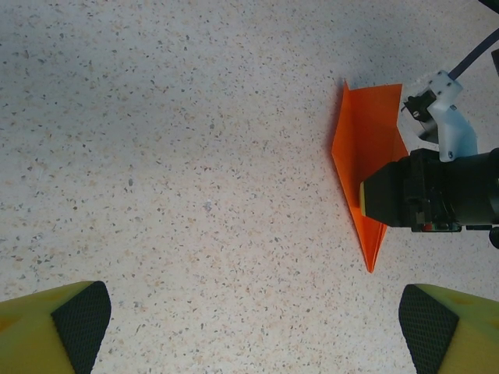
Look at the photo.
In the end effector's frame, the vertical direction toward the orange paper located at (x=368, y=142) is down.
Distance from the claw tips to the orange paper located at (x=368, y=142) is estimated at 11.2 in.
